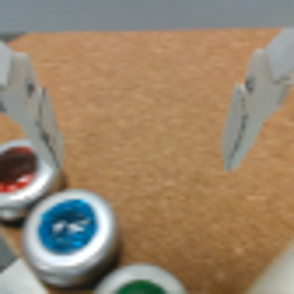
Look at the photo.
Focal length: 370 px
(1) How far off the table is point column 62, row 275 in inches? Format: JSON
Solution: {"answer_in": 1.4}
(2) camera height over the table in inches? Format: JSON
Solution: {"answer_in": 11.1}
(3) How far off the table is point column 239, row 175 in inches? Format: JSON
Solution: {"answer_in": 0.0}
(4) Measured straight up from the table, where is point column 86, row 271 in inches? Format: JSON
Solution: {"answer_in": 1.3}
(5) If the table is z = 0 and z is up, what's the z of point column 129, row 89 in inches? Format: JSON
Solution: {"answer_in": 0.0}
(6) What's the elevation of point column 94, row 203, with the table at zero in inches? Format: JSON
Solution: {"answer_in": 1.6}
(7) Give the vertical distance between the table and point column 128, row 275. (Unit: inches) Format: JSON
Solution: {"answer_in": 1.4}
